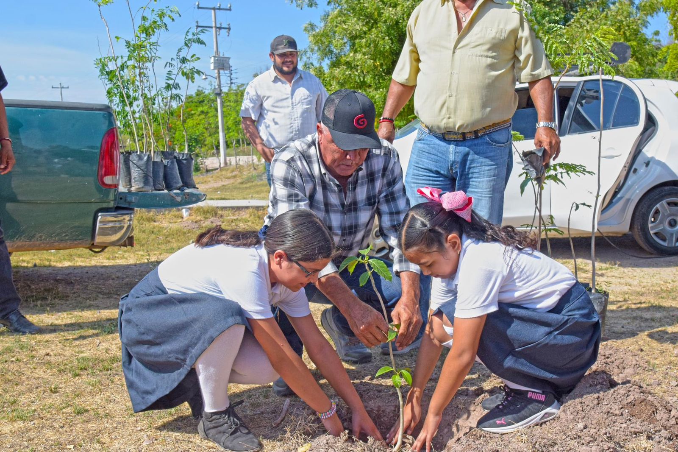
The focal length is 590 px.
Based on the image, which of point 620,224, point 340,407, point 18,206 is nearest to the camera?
point 340,407

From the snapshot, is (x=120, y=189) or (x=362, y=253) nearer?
(x=362, y=253)

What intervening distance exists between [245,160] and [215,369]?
85.4ft

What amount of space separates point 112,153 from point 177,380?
2602mm

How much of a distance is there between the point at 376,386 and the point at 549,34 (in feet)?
6.95

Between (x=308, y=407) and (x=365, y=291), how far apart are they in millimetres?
776

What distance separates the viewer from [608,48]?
324 centimetres

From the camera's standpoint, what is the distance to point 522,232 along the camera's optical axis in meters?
2.54

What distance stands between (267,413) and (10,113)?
114 inches

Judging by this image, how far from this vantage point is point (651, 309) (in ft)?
13.8

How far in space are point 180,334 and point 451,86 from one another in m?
1.88

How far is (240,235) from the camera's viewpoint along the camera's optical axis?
244 cm

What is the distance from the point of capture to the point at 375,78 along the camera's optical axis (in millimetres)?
10773

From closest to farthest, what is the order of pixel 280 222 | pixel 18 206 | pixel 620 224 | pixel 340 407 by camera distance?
pixel 280 222 < pixel 340 407 < pixel 18 206 < pixel 620 224

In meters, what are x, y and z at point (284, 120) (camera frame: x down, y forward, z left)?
(-0.92, 5.17, 0.47)

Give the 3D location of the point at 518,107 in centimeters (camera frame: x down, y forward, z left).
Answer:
(-113, 570, -173)

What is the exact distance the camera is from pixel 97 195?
4414 mm

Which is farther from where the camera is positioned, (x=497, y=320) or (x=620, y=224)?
(x=620, y=224)

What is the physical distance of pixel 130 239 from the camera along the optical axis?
480cm

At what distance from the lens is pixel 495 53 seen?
10.2 ft

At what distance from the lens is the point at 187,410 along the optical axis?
2.79 metres

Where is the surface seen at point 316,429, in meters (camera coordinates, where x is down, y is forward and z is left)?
(0.86, 2.51, 0.10)
